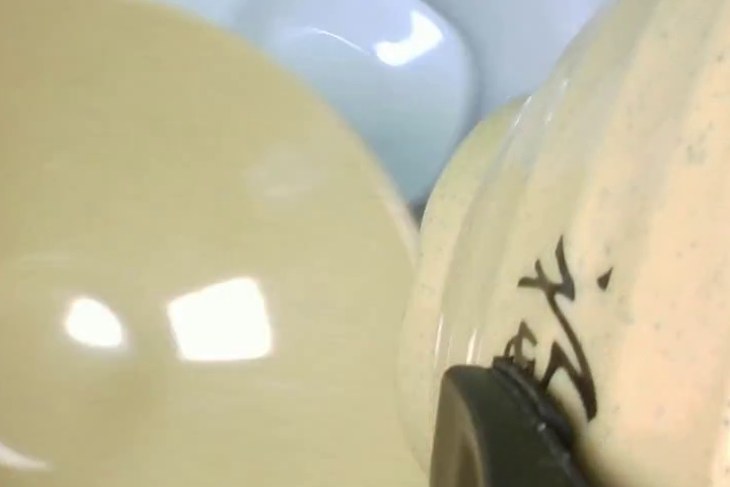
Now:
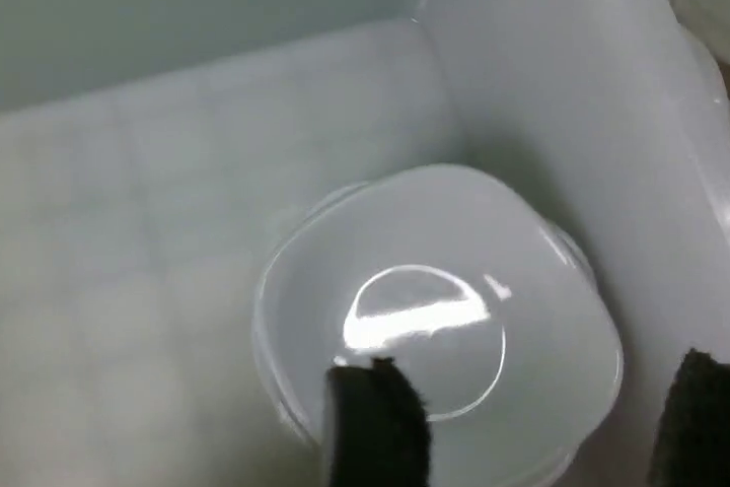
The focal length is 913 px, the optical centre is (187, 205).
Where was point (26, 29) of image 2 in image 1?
out of view
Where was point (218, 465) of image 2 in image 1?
hidden
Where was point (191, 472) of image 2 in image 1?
hidden
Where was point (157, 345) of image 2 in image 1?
hidden
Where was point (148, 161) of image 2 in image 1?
out of view
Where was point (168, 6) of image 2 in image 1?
out of view
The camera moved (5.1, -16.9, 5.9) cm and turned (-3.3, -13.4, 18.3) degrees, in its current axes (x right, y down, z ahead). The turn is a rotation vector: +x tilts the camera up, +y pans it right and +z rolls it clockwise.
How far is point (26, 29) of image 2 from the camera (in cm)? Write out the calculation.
Match in image 1: out of view, so can't triangulate
Depth ≈ 41.1 cm
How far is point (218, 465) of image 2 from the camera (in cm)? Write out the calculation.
Match in image 1: hidden, so can't triangulate
Depth ≈ 41.8 cm
